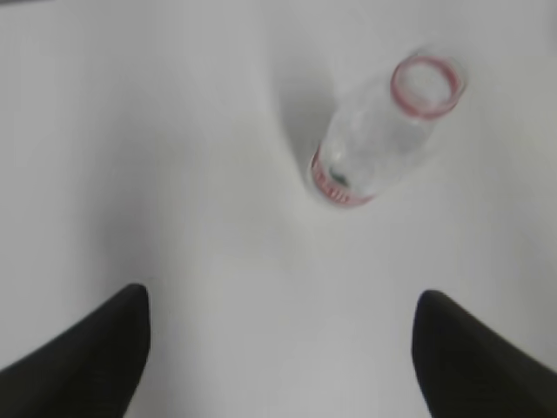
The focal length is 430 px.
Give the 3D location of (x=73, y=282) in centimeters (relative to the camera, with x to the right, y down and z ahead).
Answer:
(-17.5, 7.5, 36.8)

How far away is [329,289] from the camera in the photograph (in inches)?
15.00

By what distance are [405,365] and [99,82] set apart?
0.384 metres

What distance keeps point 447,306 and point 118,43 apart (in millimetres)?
428

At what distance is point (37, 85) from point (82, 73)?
1.66 inches

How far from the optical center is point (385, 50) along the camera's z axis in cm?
45.4

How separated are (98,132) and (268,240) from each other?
0.190 m

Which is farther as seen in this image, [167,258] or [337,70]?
[337,70]

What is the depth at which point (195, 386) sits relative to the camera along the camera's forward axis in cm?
35.4

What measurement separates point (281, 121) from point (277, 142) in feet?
0.075

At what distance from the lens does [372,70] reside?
0.446 meters

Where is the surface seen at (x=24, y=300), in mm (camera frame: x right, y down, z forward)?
(-212, 88, 361)

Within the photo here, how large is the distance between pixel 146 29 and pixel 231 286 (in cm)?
27.5

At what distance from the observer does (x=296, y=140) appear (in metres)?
0.419

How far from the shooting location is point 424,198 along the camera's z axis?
0.410m

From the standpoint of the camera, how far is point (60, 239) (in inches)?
14.82

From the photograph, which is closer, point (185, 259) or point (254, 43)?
point (185, 259)

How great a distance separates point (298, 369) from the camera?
14.25 inches

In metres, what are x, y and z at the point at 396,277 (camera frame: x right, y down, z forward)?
(0.106, 0.074, 0.388)

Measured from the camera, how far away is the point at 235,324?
368 millimetres
